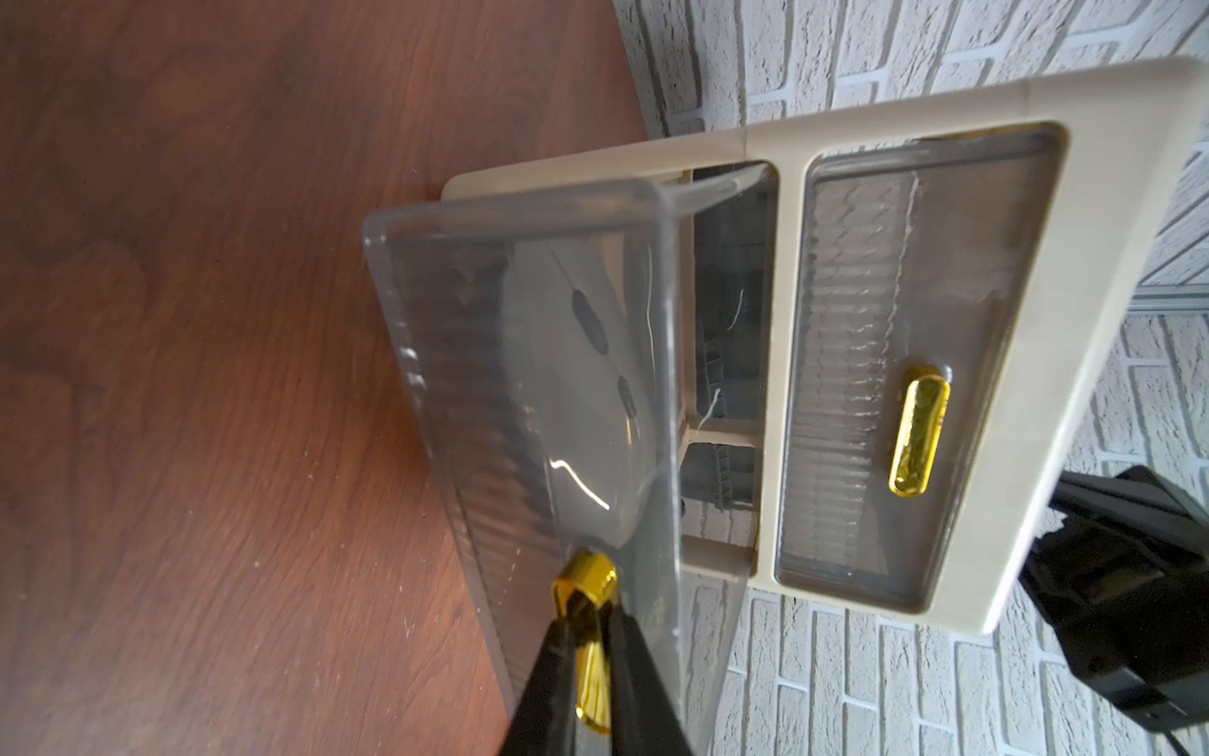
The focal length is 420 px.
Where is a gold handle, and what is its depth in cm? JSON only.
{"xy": [925, 405], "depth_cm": 15.6}
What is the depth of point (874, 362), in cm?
16.0
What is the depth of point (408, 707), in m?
0.21
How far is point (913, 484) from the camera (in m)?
0.17
